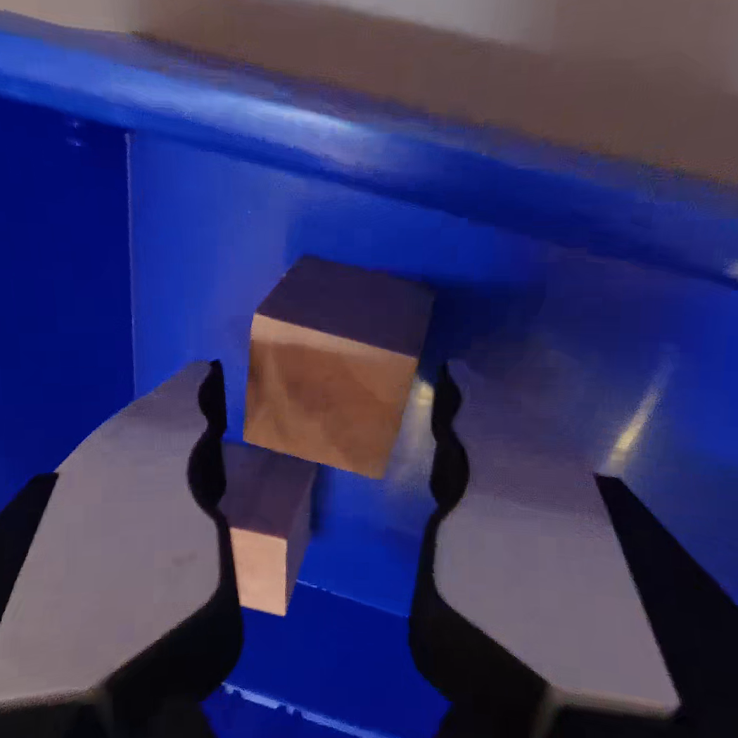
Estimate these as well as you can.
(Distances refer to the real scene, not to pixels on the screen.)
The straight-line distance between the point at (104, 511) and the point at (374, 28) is 4.6 inches.
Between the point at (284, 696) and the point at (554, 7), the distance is 8.6 inches.
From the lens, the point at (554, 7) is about 5.0 inches away.
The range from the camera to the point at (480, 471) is 3.6 inches.
